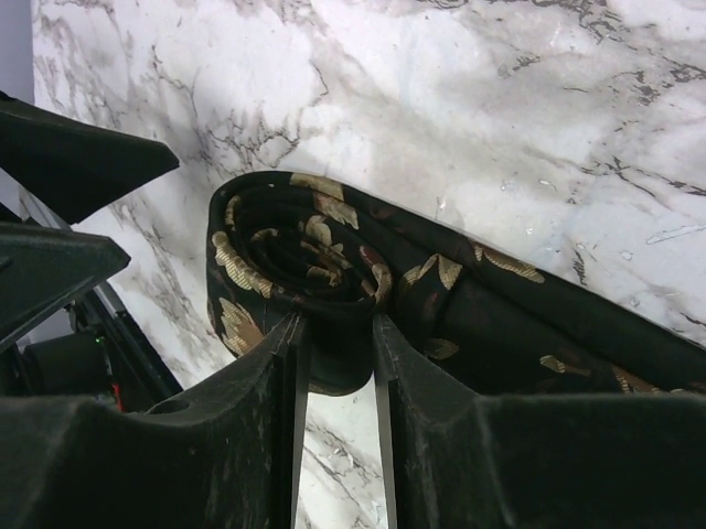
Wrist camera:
(1) How far are the pincers' tips from the fabric at (307, 245)? Tell me briefly.
Solution: Something like 4.4 cm.
